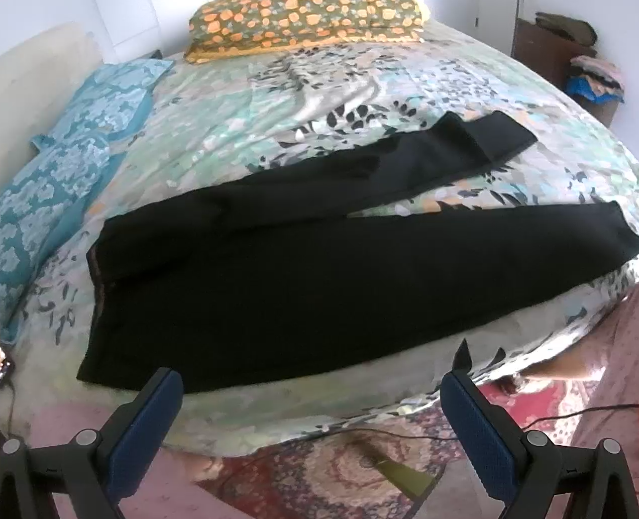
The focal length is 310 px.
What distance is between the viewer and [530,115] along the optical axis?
62.0cm

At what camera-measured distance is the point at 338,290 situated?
362mm

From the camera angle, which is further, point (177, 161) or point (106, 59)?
point (106, 59)

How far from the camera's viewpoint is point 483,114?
622 mm

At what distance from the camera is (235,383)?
0.310 metres

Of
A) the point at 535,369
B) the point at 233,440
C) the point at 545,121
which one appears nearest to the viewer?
the point at 233,440

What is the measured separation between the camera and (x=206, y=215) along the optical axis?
43.4cm

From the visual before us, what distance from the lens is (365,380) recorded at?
0.308 meters

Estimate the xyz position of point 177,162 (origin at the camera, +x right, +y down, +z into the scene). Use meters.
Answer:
(-0.318, -0.225, 0.624)

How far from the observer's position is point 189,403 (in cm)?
30.1

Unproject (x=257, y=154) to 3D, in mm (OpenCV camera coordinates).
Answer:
(-125, -216, 602)

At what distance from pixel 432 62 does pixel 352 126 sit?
1.767 feet

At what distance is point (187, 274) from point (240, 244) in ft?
0.285

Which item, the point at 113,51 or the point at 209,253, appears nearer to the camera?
the point at 209,253

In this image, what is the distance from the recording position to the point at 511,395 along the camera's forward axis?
0.618 metres

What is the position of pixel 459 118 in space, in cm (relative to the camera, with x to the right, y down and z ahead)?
(28.9, -29.6, 54.8)

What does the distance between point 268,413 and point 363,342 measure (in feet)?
0.428

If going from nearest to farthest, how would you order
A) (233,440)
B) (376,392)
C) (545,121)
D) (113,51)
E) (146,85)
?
(376,392), (233,440), (545,121), (146,85), (113,51)

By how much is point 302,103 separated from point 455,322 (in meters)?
0.633

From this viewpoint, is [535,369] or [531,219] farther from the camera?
[535,369]

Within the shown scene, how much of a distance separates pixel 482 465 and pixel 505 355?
0.998ft

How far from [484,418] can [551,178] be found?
1.991 ft

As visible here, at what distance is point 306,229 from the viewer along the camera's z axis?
425mm
